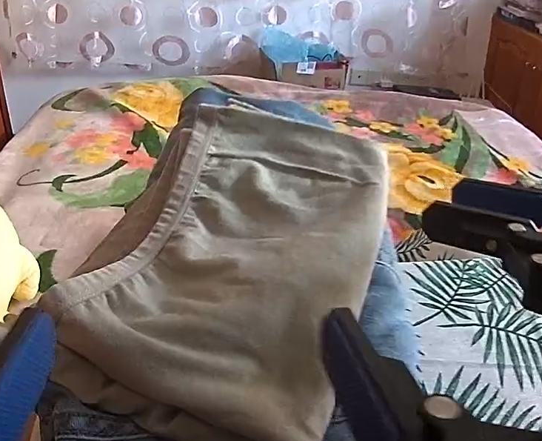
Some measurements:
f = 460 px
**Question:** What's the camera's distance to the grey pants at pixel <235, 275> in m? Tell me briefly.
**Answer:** Maybe 0.196 m.

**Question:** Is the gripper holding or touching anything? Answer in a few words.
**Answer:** It doesn't seem to be holding anything.

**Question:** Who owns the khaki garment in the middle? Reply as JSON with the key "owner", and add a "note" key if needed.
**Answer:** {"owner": null, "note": "The photo doesn't show who owns the garment, so I can't tell."}

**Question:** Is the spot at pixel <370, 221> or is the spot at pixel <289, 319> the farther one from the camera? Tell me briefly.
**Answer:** It would be the spot at pixel <370, 221>.

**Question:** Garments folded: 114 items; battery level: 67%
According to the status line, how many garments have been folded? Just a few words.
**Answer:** 114 items

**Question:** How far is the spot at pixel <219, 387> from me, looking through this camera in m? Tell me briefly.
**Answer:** About 0.154 m.

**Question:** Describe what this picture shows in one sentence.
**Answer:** A khaki-coloured garment lies on top of blue denim on a surface covered with floral and leaf-patterned fabric, with dark and blue gripper parts at the edges of the view.

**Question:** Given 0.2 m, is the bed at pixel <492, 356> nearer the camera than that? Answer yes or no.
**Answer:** no

